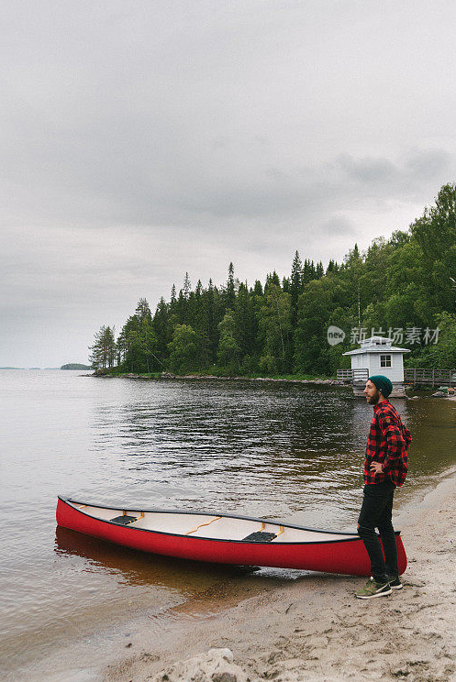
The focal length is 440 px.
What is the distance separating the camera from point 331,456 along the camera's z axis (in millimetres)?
17669

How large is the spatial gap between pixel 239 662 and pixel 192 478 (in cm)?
1079

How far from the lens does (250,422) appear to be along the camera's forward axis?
29.5 meters

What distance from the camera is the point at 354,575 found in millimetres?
6461

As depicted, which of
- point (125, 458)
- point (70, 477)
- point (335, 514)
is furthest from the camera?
point (125, 458)

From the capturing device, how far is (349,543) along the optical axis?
20.1ft

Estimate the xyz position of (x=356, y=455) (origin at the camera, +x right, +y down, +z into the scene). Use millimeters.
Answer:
(5232, 4663, 17905)

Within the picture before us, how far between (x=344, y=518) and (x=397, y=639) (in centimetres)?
599

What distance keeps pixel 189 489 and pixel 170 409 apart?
2662 centimetres

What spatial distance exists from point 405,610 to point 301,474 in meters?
9.85

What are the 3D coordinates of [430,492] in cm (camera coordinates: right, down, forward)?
(545, 409, 1184)

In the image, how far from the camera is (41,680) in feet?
16.4

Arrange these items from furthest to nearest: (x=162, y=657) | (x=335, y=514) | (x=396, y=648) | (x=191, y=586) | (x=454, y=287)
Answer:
(x=454, y=287) → (x=335, y=514) → (x=191, y=586) → (x=162, y=657) → (x=396, y=648)

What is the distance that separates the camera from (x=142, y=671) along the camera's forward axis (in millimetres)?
4780

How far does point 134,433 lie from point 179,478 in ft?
40.0

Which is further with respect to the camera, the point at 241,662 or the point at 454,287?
the point at 454,287

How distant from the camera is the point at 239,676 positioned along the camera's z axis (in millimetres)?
3970

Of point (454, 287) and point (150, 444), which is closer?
point (150, 444)

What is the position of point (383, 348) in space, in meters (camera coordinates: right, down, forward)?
(17.04, 0.89, 48.18)

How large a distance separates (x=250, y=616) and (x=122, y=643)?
1.68m

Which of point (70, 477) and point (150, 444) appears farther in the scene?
point (150, 444)

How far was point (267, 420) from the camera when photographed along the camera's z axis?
30.0 m

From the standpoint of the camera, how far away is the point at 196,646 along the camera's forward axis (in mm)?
5222
